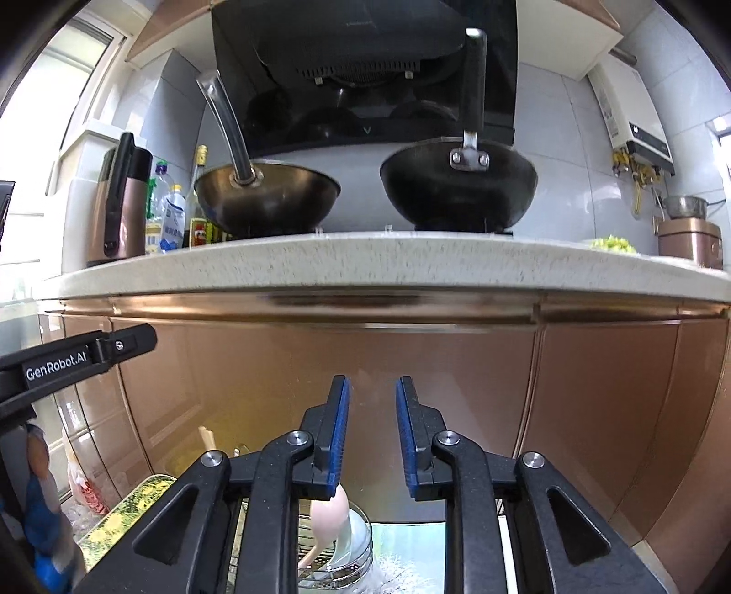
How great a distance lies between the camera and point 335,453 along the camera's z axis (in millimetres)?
79

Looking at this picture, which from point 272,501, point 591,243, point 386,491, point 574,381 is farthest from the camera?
point 591,243

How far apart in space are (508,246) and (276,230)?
463mm

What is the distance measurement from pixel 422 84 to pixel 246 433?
0.888m

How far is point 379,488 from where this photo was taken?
0.938 feet

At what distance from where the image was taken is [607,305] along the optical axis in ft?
0.766

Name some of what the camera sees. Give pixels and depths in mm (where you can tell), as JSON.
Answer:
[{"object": "pale pink spoon", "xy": [330, 514], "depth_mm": 148}, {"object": "shiny round cup", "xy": [691, 206]}, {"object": "floral mat", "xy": [128, 507]}]

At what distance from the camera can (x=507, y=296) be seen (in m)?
0.243

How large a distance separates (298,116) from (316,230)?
427 millimetres

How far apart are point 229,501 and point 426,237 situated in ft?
0.750

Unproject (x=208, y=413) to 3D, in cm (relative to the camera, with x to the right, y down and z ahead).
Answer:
(-20.4, 12.7, 29.1)

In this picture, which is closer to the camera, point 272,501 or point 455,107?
point 272,501

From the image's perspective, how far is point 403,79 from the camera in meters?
0.583

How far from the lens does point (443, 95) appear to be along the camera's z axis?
0.612 metres

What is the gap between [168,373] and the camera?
28.9cm

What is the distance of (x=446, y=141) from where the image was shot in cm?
36.4

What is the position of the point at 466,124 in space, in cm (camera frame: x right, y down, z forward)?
(13.3, -26.4, 31.8)

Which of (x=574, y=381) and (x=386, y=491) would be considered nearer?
(x=574, y=381)
